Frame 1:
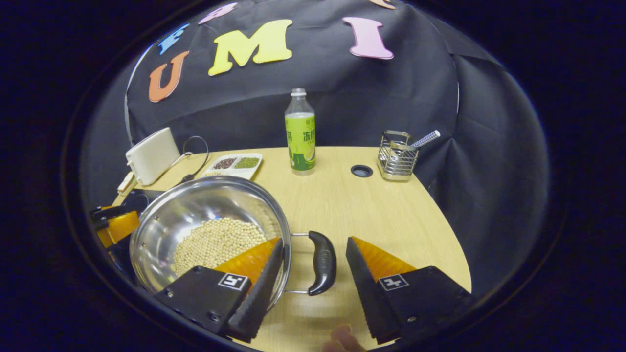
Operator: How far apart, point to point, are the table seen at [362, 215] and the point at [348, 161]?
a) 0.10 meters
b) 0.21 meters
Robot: b
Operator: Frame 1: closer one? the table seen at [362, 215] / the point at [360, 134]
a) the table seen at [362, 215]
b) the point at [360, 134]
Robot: a
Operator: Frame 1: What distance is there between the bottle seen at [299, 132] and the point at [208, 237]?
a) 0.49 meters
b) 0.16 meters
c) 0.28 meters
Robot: c
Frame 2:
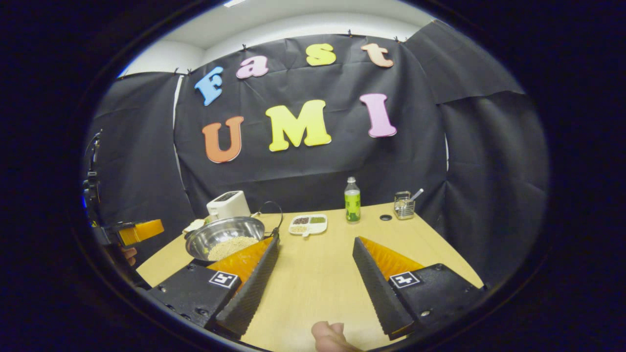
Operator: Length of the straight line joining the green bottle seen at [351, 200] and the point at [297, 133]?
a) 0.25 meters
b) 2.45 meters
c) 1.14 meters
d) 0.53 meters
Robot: d
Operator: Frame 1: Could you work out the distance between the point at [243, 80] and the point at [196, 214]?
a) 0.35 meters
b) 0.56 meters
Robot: b
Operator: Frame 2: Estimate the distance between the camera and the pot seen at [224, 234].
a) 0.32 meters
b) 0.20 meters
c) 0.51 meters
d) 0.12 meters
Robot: c
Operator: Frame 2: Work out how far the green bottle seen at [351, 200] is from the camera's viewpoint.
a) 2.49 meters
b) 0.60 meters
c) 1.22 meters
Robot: b
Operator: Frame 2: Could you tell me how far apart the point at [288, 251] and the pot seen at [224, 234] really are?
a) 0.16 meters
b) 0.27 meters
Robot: b
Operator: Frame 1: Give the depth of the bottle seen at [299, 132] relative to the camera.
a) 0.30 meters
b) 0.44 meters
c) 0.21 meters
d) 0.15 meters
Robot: a
